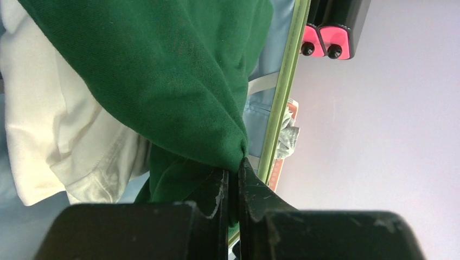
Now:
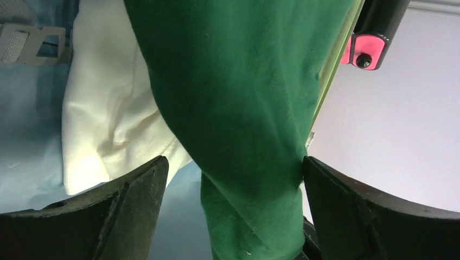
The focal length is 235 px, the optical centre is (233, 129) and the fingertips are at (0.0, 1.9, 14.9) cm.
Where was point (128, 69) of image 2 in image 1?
[57, 89]
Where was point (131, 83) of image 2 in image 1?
[63, 101]
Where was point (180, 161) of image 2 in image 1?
[126, 168]
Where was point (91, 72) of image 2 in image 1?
[22, 96]
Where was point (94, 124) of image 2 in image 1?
[36, 140]
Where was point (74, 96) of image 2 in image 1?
[12, 119]
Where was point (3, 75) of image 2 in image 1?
out of view
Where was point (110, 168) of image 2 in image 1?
[60, 175]
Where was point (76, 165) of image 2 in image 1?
[27, 177]
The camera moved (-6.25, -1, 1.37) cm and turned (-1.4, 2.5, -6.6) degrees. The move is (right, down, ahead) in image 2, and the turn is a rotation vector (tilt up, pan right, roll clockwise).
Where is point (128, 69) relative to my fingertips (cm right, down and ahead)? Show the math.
In image 1: (57, 89)
Lens distortion: small
With the camera's turn undone = (57, 89) rotated by (1.4, -2.5, 6.6) degrees = (46, 60)
Parallax in x = 46 - 128 = -82 px
Pixels from centre = 46 - 233 = -187 px
Depth = (focal length · move right - pixels from centre · move ahead) / parallax = (235 · (-6.25) - (-187) · 1.37) / (-82) = (-1468.75 - (-256.19)) / (-82) = -1212.56 / (-82) = 14.8 cm
Right of the camera = (x - centre x) · depth / focal length = (128 - 233) · 14.8 / 235 = -6.6 cm
Down from the camera = (y - centre y) · depth / focal length = (69 - 129) · 14.8 / 235 = -3.8 cm
From the fingertips = (right, down, depth) - fingertips = (-6.6, -3.8, 14.8) - (0.0, 1.9, 14.9) = (-6.6, -5.7, -0.1) cm
Would the fingertips close on that exact spot? no
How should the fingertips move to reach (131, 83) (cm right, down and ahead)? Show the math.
In image 1: (63, 101)
Lens distortion: small
With the camera's turn undone = (63, 101) rotated by (1.4, -2.5, 6.6) degrees = (51, 73)
Parallax in x = 51 - 131 = -80 px
Pixels from centre = 51 - 233 = -182 px
Depth = (focal length · move right - pixels from centre · move ahead) / parallax = (235 · (-6.25) - (-182) · 1.37) / (-80) = (-1468.75 - (-249.34)) / (-80) = -1219.41 / (-80) = 15.2 cm
Right of the camera = (x - centre x) · depth / focal length = (131 - 233) · 15.2 / 235 = -6.6 cm
Down from the camera = (y - centre y) · depth / focal length = (83 - 129) · 15.2 / 235 = -3.0 cm
From the fingertips = (right, down, depth) - fingertips = (-6.6, -3.0, 15.2) - (0.0, 1.9, 14.9) = (-6.6, -4.9, 0.3) cm
Would the fingertips close on that exact spot? no
